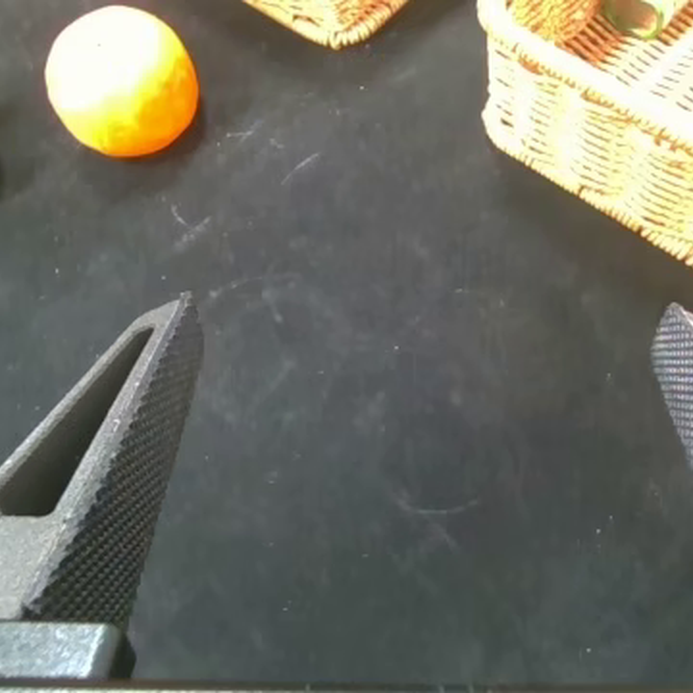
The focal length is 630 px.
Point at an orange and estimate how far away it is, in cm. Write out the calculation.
Position in the image: (122, 74)
Opposite edges: (59, 118), (183, 47)
Size in the image = sqrt((183 - 59)^2 + (118 - 47)^2) = 143 px
Real size ≈ 7.2 cm
Distance = focal length * real size / size in the image = 630 * 7.2 / 143 = 31.7 cm
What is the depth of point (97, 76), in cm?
30.2
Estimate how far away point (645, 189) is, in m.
0.250
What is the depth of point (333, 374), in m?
0.274
